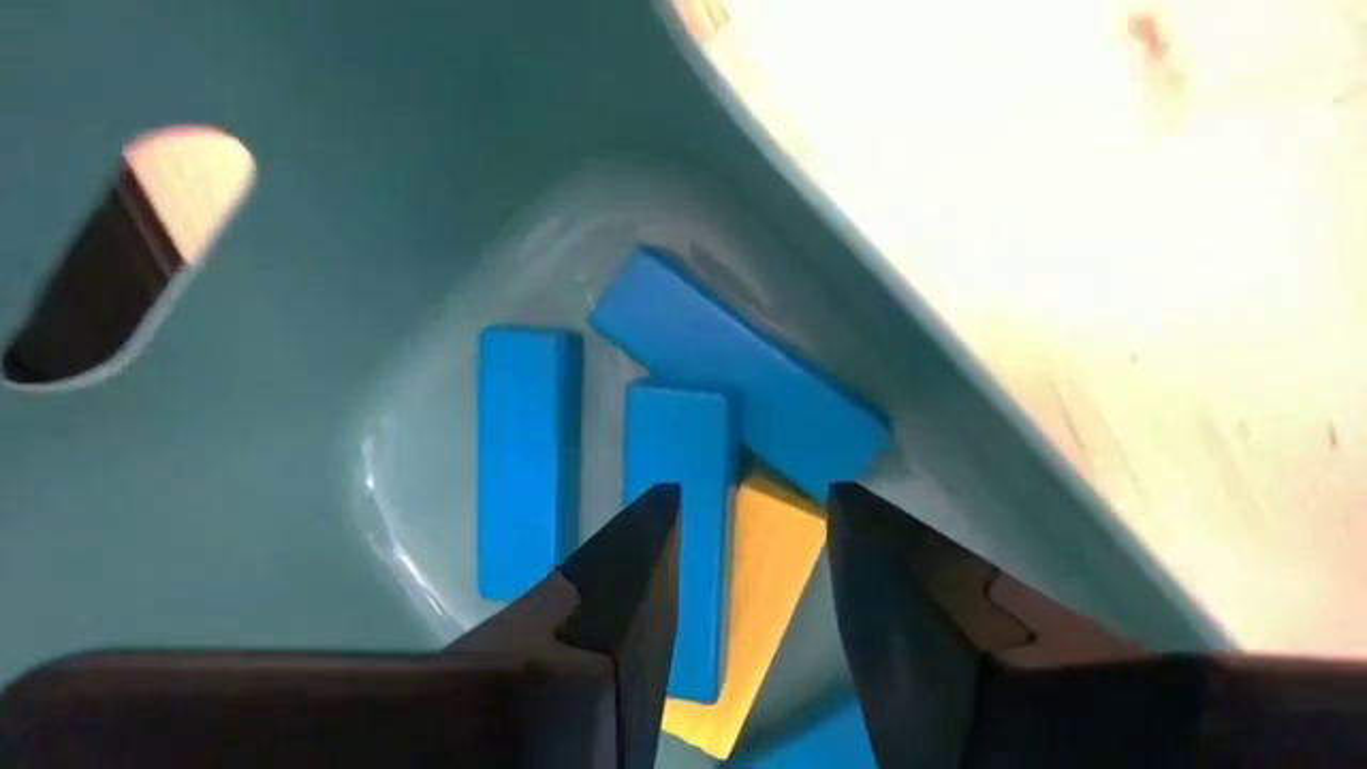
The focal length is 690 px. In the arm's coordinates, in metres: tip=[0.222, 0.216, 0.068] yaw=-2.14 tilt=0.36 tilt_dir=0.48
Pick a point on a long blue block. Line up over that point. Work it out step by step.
Long blue block: at (814, 430)
Spot straight below the gripper: (807, 424)
Offset right in the image ≈ 0.001 m
Offset up in the image ≈ -0.002 m
Image right, in the arm's axes = (cos(yaw), sin(yaw)) = (cos(-2.14), sin(-2.14)) = (-0.539, -0.842)
Image up, in the arm's axes = (-sin(yaw), cos(yaw)) = (0.842, -0.539)
Move = offset right × image right + offset up × image up = 0.001 × (-0.539, -0.842) + (-0.002) × (0.842, -0.539) = (-0.002, 0.000) m
New position = tip + move = (0.222, 0.216) + (-0.002, 0.000) = (0.220, 0.216) m
Length of the move = √((-0.002)² + 0.000²) = 0.002 m
Lined up already (within 0.02 m)? 0.002 < 0.02, so yes
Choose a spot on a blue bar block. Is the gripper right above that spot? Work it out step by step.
Blue bar block: at (528, 359)
Spot straight below the gripper: (807, 424)
Offset right in the image ≈ -0.072 m
Offset up in the image ≈ 0.012 m
Image right, in the arm's axes = (cos(yaw), sin(yaw)) = (cos(-2.14), sin(-2.14)) = (-0.539, -0.842)
Image up, in the arm's axes = (-sin(yaw), cos(yaw)) = (0.842, -0.539)
Move = offset right × image right + offset up × image up = -0.072 × (-0.539, -0.842) + 0.012 × (0.842, -0.539) = (0.049, 0.054) m
New position = tip + move = (0.222, 0.216) + (0.049, 0.054) = (0.271, 0.270) m
Length of the move = √(0.049² + 0.054²) = 0.073 m
Lined up (within 0.02 m)? 0.073 ≥ 0.02, so no
